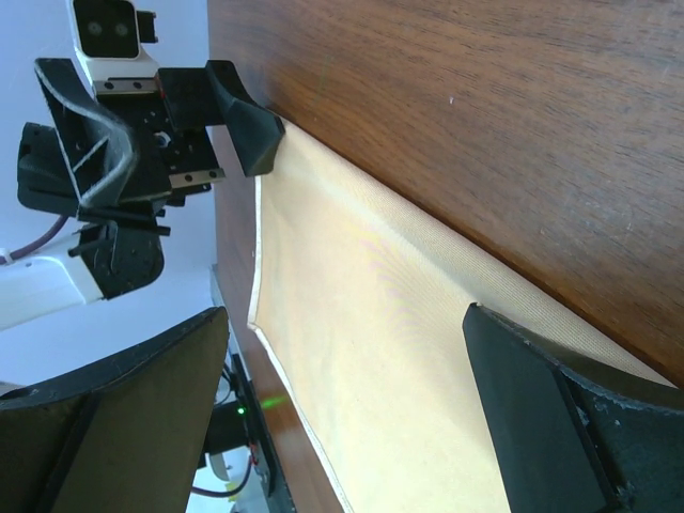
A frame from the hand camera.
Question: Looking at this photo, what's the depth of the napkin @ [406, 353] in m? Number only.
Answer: 0.199

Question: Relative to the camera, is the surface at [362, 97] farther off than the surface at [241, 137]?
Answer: No

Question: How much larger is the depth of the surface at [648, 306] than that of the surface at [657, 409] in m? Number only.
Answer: 0.038

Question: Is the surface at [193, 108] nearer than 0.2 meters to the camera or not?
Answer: No

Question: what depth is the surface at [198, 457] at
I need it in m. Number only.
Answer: 0.121

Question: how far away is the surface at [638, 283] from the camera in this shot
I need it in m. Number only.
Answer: 0.100

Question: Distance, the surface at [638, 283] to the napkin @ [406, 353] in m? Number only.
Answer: 0.114

